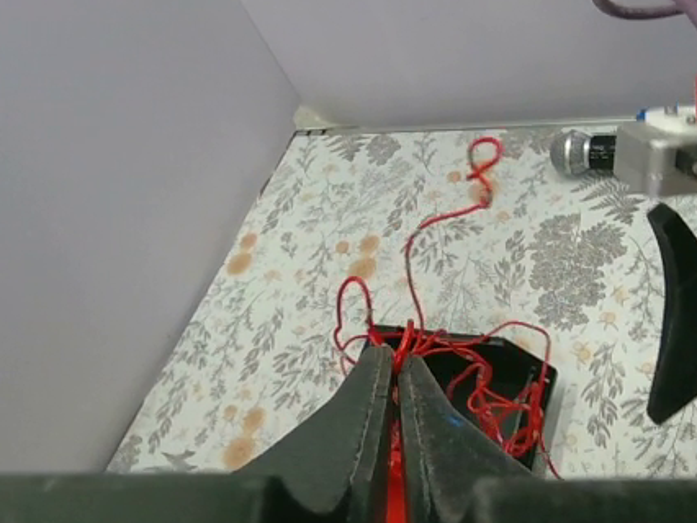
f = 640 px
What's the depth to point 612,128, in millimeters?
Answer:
787
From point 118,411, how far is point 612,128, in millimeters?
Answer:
711
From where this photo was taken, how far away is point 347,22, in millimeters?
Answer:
885
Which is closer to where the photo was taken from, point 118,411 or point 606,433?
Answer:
point 606,433
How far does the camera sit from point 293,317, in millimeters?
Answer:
811
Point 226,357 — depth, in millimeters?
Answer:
821
